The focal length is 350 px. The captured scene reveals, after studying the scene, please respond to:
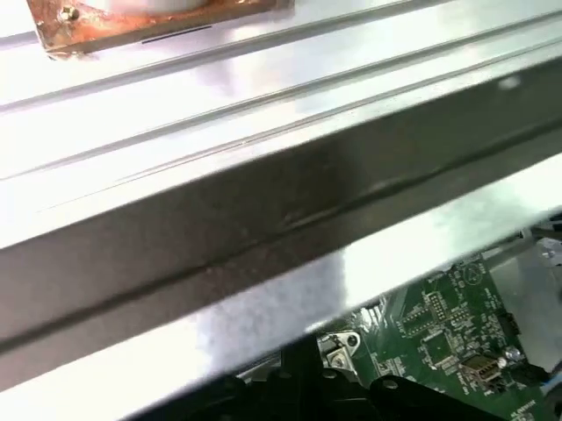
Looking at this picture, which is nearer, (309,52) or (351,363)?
(351,363)

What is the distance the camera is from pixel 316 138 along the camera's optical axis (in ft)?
0.712

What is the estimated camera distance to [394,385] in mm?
104

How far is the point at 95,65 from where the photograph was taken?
201 millimetres

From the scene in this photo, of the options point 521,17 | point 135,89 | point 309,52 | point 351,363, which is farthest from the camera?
point 521,17

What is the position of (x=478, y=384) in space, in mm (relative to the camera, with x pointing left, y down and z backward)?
(-113, 97, -195)

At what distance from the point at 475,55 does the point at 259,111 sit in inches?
6.52

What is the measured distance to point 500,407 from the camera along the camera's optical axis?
7.71 inches

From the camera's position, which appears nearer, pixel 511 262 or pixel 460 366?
pixel 460 366

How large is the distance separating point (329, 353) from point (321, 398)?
0.084 metres

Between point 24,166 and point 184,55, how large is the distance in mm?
111

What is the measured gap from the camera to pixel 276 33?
0.225 meters

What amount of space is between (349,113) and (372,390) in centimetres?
17.0

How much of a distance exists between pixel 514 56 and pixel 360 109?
5.23 inches

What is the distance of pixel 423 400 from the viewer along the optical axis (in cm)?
9.6

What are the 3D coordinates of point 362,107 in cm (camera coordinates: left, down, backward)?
(-5.4, -7.0, -22.7)

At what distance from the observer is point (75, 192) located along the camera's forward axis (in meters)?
0.192

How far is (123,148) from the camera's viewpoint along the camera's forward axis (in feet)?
0.653

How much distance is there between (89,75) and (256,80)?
9.8cm

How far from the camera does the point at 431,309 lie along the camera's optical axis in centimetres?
19.7

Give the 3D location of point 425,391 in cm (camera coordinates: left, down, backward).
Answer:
(-4.3, 5.2, -10.1)

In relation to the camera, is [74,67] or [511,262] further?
[511,262]

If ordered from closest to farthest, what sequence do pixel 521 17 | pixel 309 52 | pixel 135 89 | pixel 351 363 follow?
1. pixel 351 363
2. pixel 135 89
3. pixel 309 52
4. pixel 521 17
